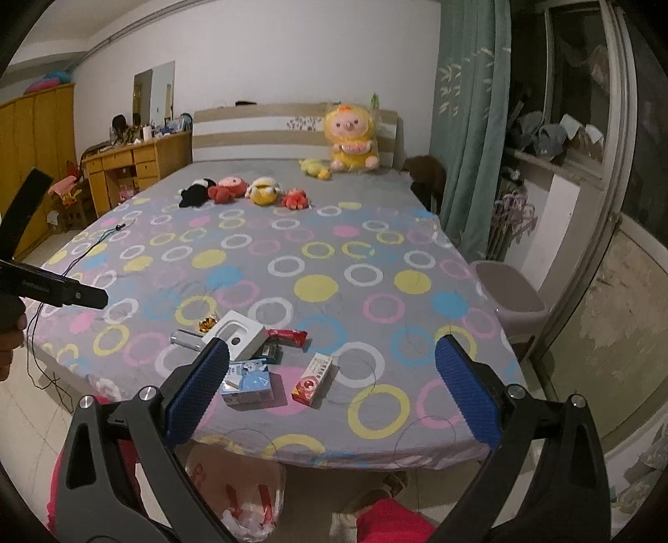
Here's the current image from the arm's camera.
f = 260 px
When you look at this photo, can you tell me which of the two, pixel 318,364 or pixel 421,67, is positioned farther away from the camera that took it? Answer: Pixel 421,67
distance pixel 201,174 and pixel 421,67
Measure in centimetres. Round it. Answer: 189 centimeters
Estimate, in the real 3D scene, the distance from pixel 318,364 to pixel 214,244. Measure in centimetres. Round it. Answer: 58 centimeters
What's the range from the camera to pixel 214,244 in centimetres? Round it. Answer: 79 centimeters
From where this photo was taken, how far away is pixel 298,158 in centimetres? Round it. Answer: 194 centimeters
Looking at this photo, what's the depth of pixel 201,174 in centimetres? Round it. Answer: 159 centimeters
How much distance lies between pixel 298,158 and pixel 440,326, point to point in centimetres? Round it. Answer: 181 centimeters
